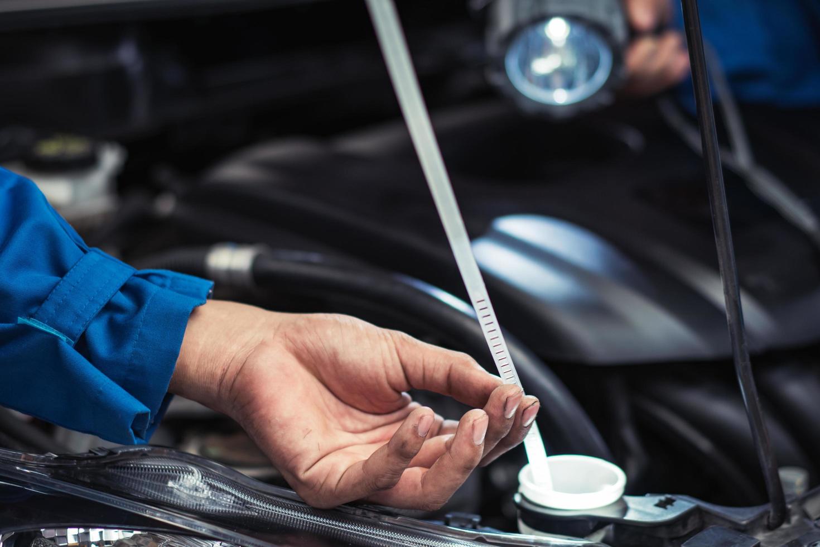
1. Where along the depth axis is the hose clamp at (233, 264), counting from the camera, in m?
0.810
2. Quick sanity check: the blue uniform cuff at (160, 342) more than 0.4 m out from the camera?
Yes.
3. Does the camera see the flashlight lens at (558, 61) at a greater distance than the white reservoir cap at (575, 483)?
Yes.
